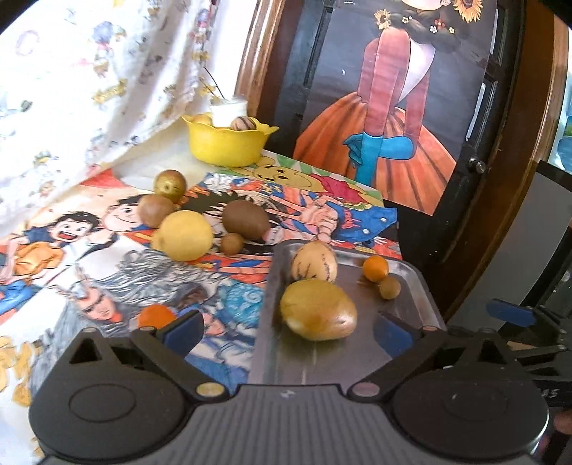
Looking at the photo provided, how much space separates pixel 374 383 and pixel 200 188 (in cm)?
44.9

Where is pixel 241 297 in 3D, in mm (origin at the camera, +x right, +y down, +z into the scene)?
(-47, 48, 257)

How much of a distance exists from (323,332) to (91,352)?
0.173 metres

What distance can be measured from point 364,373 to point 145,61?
52.9 centimetres

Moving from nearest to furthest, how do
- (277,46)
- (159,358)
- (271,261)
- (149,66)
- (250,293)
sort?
(159,358), (250,293), (271,261), (149,66), (277,46)

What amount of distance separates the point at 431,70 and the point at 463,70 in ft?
0.448

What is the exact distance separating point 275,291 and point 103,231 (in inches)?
9.23

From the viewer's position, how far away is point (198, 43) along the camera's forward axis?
41.5 cm

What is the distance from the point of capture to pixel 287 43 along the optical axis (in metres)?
0.684

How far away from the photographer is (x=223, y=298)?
0.249 m

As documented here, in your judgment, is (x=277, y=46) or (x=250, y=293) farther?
(x=277, y=46)

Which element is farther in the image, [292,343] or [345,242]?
[345,242]

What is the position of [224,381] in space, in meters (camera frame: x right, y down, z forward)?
(-0.048, 0.100, 0.178)

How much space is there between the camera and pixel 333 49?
68.2 cm

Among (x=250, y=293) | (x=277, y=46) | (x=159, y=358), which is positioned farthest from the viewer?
(x=277, y=46)

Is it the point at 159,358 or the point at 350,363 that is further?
the point at 350,363

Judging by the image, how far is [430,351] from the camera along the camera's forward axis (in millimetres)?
73

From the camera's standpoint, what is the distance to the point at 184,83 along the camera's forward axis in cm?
44.5

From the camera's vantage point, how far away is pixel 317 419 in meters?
0.049

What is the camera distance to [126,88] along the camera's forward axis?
0.955ft

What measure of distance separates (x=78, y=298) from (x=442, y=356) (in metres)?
0.257

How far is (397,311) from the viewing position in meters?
0.285

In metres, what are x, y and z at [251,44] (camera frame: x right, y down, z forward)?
(-0.095, -0.529, 0.535)
